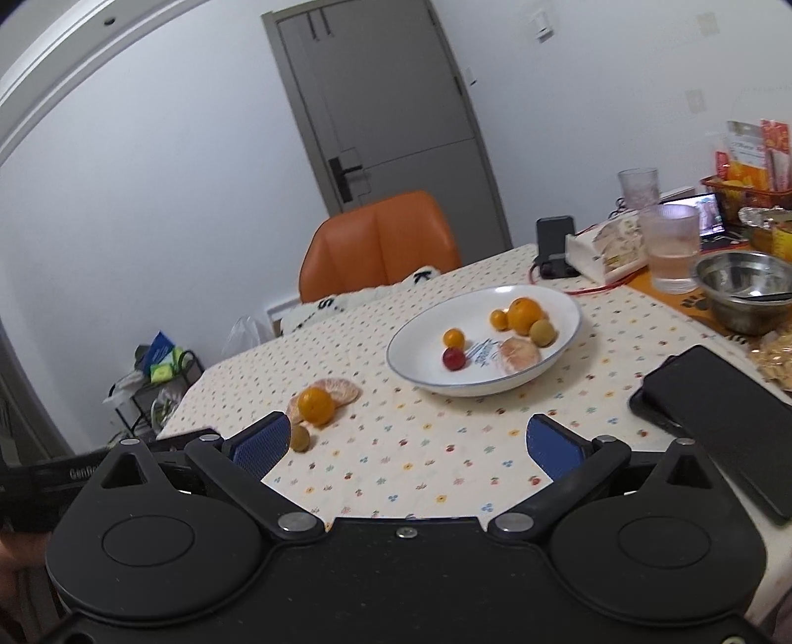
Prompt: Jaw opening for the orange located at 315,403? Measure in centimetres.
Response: 4.0 cm

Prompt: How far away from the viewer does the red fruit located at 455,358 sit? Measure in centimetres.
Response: 37.0 cm

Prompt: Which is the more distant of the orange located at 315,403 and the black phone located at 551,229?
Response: The black phone

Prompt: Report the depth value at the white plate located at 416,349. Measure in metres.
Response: 0.413 m

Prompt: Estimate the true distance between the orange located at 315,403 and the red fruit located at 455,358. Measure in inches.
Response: 5.8 in

